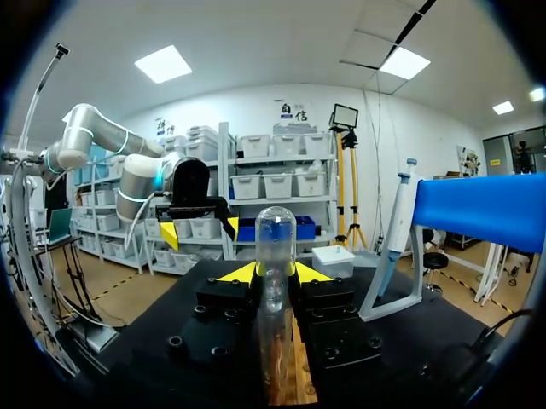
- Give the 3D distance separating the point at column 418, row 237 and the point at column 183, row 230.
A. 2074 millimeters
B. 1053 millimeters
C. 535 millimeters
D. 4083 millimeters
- A
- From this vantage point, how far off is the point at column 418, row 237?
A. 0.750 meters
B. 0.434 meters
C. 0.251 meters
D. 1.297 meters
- C
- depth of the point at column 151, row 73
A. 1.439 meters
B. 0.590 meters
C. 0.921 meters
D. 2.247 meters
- A
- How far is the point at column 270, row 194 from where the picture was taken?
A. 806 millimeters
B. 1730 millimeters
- B
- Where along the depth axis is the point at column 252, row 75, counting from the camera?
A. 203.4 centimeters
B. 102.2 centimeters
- A
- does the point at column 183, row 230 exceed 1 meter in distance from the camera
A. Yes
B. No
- A
